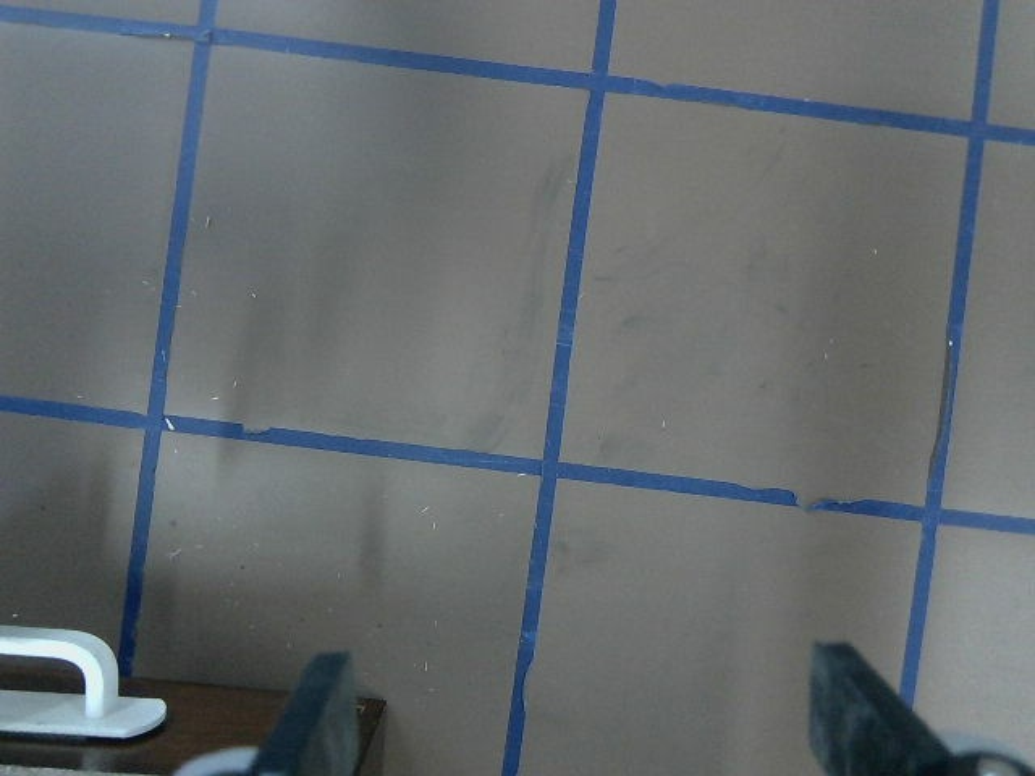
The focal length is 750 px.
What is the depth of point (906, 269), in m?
0.457
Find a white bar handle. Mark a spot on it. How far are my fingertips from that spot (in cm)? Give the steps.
Where the fingertips would meet: at (576, 660), depth ≈ 16.0 cm
White bar handle: at (81, 647), depth ≈ 33.1 cm
Ahead = object depth - fingertip depth = 33.1 - 16.0 = 17.1 cm
Right of the fingertips ≈ -20.6 cm
Down from the fingertips ≈ 5.6 cm
Straight-line distance = sqrt(ahead^2 + right^2 + down^2) = sqrt(17.1^2 + (-20.6)^2 + 5.6^2) = 27.4 cm
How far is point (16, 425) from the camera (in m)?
0.456
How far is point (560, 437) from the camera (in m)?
0.458
